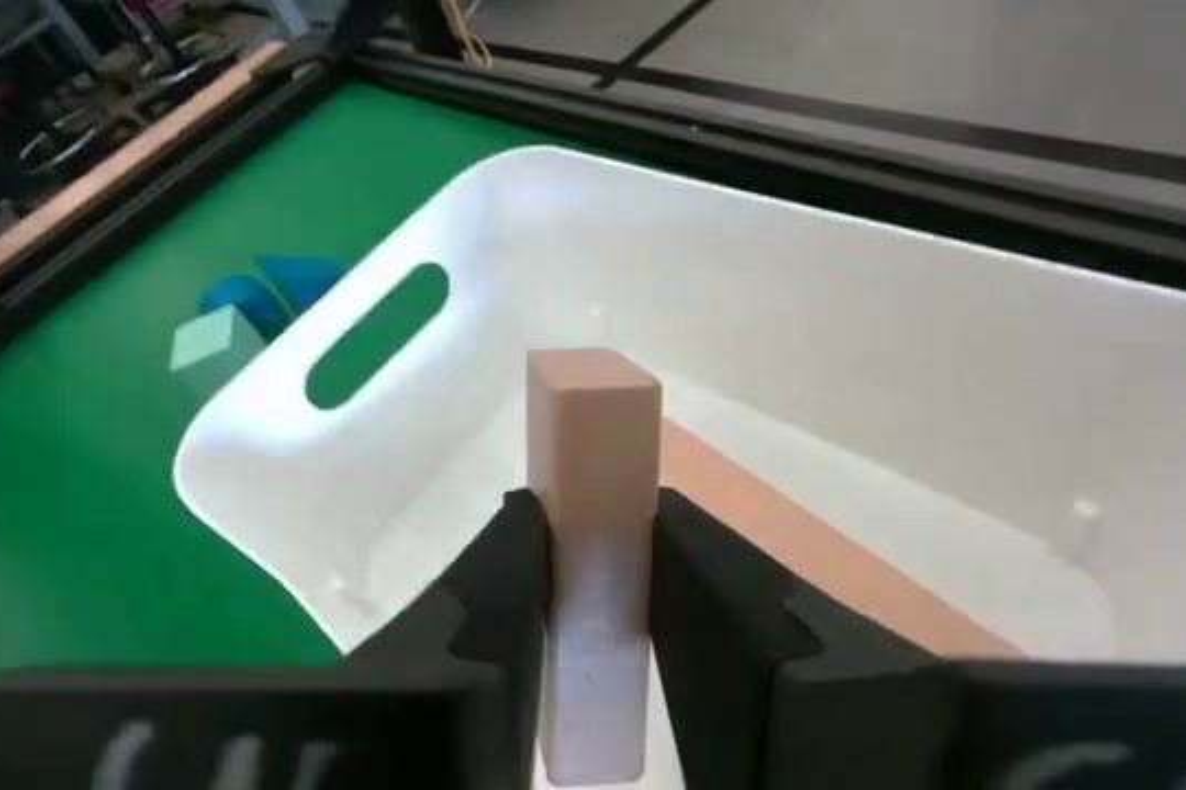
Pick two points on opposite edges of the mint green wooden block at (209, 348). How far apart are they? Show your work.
True span ≈ 3.5 cm
Edges: (181, 377), (241, 317)
Span in the image = sqrt((241 - 181)^2 + (377 - 317)^2) = 85 px
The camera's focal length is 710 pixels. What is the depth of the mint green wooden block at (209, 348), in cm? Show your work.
Depth = focal length * true span / span in the image = 710 * 3.5 / 85 = 29.2 cm
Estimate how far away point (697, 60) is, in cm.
192.5
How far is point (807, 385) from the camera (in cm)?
19.3
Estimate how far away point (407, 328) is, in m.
0.305
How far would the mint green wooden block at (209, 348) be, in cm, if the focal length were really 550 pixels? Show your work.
Depth = focal length * true span / span in the image = 550 * 3.5 / 85 = 22.6 cm
